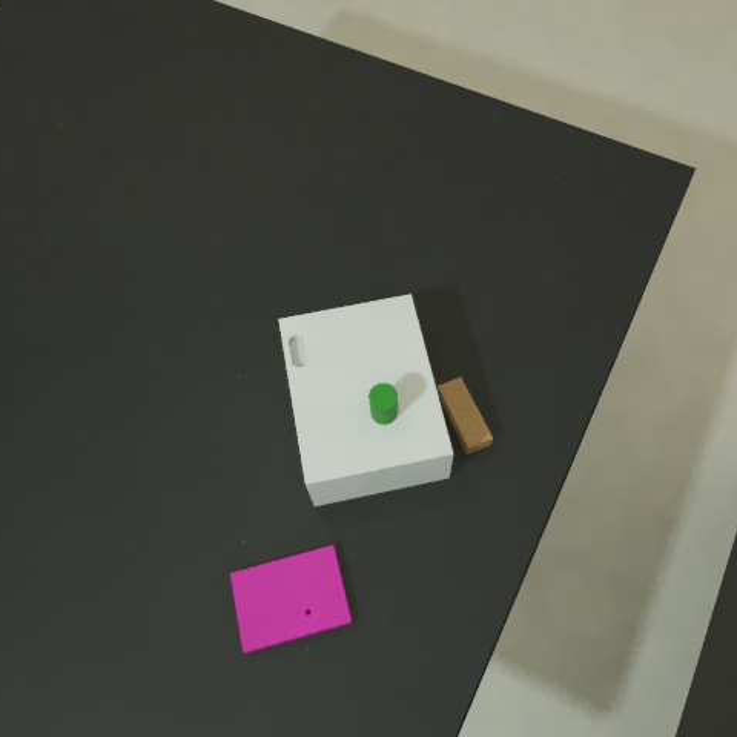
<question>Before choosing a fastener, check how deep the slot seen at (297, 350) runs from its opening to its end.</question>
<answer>0.8 centimetres</answer>
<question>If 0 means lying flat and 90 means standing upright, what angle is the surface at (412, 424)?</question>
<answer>0°</answer>
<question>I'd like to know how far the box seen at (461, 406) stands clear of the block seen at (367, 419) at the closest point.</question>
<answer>0.8 centimetres</answer>
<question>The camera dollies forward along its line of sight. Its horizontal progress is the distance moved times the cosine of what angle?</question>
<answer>63°</answer>
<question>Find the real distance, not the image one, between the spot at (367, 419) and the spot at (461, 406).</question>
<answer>9.3 centimetres</answer>
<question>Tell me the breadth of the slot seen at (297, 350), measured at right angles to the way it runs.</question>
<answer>1.2 centimetres</answer>
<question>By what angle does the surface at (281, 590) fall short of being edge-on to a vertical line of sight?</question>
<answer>90°</answer>
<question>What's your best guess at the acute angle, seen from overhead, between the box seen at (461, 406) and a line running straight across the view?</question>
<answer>68°</answer>
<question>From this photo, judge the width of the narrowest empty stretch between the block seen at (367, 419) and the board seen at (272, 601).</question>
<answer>3.6 centimetres</answer>
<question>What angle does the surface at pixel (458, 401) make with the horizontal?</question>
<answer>0°</answer>
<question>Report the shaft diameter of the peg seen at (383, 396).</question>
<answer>2.2 centimetres</answer>
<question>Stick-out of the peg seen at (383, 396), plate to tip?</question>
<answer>3.0 centimetres</answer>
